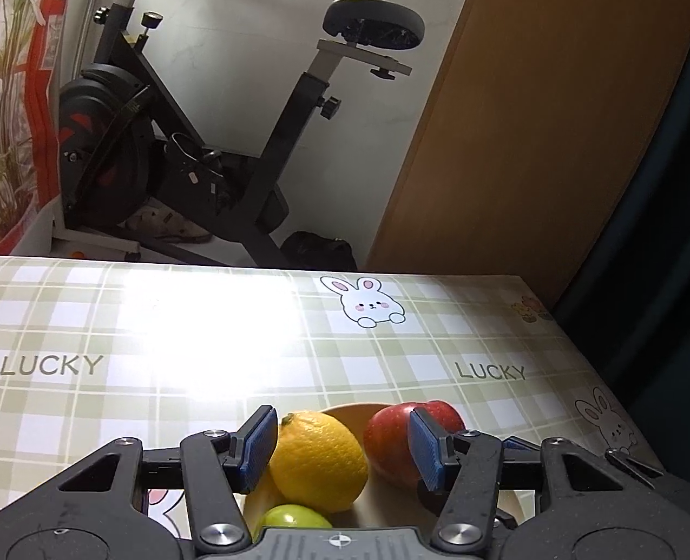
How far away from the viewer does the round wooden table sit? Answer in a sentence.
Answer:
I can't tell, because I don't see any round wooden table.
how far away is the surface at (490, 473) from the surface at (329, 115)
Answer in a sentence.
Answer:
It's about 853 mm.
Depth reading at the wooden panel located at (539, 144)? Answer in a sentence.
Answer:
The depth is 480 mm.
Distance, the surface at (580, 481) to the small green fruit located at (295, 517)? Tell me briefly.
Answer:
~151 mm
